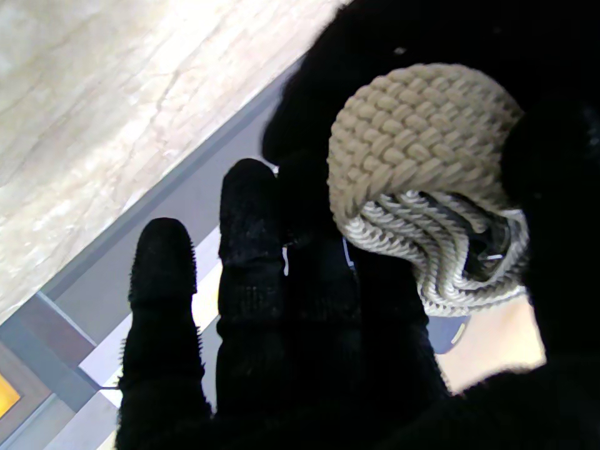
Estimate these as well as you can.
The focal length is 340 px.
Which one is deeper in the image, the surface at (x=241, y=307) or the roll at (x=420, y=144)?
the surface at (x=241, y=307)
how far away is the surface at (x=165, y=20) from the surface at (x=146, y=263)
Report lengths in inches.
6.4 inches
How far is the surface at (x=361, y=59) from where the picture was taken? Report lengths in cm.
9.7 centimeters
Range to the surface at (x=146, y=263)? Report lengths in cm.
11.6 centimeters
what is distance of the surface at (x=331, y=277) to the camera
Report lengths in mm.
108 millimeters
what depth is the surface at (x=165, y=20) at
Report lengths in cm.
20.5 centimeters
